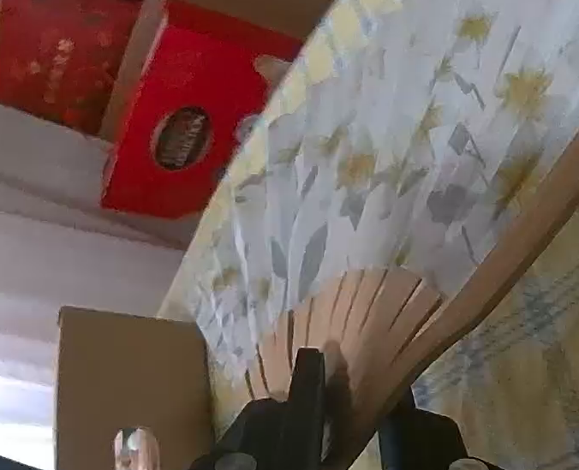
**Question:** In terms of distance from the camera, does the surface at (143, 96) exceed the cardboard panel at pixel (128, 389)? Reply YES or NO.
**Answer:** YES

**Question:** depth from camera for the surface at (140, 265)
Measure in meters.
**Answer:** 0.690 m

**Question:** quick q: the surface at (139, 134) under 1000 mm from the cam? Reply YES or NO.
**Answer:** YES

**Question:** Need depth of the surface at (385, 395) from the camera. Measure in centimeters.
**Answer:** 10.4 cm

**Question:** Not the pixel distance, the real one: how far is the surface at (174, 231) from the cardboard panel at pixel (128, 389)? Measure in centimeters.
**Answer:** 48.8 cm

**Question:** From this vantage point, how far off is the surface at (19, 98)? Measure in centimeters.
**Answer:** 71.9 cm

